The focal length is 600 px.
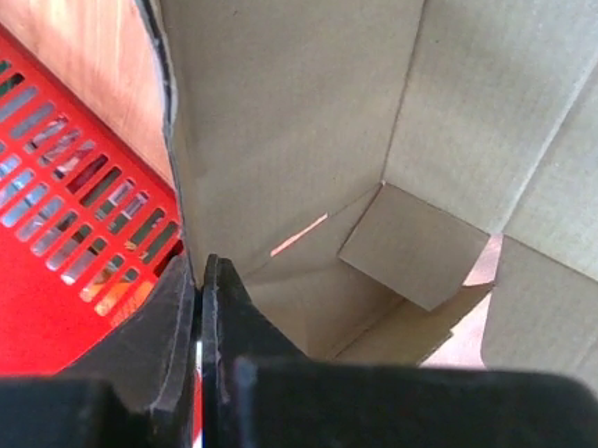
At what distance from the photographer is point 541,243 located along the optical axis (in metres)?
0.21

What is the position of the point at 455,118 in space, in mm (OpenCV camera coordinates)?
(49, -34, 199)

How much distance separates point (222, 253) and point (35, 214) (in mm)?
290

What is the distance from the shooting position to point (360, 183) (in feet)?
0.70

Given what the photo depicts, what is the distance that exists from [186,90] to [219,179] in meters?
0.03

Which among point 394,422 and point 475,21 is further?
point 475,21

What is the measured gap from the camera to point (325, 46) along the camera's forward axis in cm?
15.4

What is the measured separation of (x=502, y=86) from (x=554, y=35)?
22 millimetres

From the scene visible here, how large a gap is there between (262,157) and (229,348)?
81 mm

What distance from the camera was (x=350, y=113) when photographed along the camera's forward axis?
0.596 feet

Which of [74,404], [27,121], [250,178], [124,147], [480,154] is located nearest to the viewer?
[74,404]

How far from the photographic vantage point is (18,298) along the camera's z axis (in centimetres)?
38.4

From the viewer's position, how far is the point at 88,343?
40.1 centimetres

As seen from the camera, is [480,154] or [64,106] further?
[64,106]

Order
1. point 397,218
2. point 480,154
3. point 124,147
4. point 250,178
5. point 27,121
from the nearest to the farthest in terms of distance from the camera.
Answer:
point 250,178 < point 480,154 < point 397,218 < point 27,121 < point 124,147

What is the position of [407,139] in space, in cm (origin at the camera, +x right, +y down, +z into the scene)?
(3.6, -2.9, 21.1)

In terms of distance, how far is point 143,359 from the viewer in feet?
0.27

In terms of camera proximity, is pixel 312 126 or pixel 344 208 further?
pixel 344 208

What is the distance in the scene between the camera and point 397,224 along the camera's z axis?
0.23 meters

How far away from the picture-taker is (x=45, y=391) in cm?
3.2

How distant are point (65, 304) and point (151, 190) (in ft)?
0.36

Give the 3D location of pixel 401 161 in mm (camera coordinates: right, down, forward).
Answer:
(35, -22, 219)
